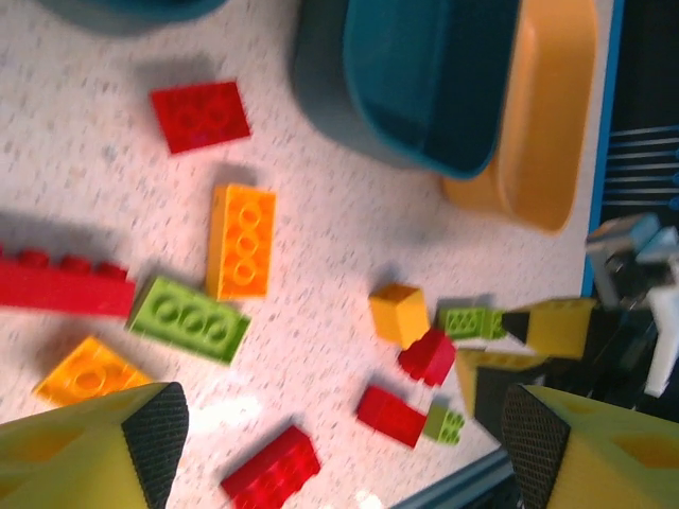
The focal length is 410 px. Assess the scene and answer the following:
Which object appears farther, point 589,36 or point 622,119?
point 622,119

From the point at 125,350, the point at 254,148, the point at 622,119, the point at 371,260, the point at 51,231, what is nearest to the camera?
the point at 51,231

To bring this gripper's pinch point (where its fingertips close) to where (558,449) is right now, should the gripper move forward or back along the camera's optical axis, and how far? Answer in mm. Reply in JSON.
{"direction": "back", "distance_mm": 20}

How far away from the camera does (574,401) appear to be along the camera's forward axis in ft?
0.260

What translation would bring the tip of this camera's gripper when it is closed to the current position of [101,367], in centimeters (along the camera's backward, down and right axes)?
(-10.4, 2.0, -11.6)

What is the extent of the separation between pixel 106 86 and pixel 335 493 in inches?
12.83

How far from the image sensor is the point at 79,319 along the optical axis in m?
0.205

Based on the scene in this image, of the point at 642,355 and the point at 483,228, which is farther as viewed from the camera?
the point at 483,228

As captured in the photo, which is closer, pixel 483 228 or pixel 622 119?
pixel 483 228

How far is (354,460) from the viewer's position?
34.2 centimetres

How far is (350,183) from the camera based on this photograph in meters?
0.312

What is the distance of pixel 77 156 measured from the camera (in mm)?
199

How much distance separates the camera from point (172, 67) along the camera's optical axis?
223 mm

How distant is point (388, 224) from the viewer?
342 millimetres

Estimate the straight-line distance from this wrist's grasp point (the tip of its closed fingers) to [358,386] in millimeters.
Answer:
255

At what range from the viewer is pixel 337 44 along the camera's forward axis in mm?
217

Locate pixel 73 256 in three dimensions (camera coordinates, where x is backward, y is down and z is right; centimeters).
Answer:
(-20.1, 0.1, -13.1)

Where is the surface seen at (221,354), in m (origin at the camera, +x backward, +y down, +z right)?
(-0.247, 0.060, -0.071)

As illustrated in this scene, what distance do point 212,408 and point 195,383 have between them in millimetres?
22

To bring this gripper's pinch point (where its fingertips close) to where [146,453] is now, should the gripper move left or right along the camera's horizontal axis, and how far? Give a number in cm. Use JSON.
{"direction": "left", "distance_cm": 3.8}

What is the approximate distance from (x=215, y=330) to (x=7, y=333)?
0.098m

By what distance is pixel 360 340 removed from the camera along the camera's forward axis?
1.092 ft

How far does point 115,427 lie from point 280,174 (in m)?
0.220

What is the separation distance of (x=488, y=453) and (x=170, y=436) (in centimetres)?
49.5

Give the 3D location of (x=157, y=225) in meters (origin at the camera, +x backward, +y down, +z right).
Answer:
(-0.226, -0.016, -0.100)

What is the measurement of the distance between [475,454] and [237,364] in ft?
1.119

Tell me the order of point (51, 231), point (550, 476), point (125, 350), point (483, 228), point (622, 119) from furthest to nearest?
1. point (622, 119)
2. point (483, 228)
3. point (125, 350)
4. point (51, 231)
5. point (550, 476)
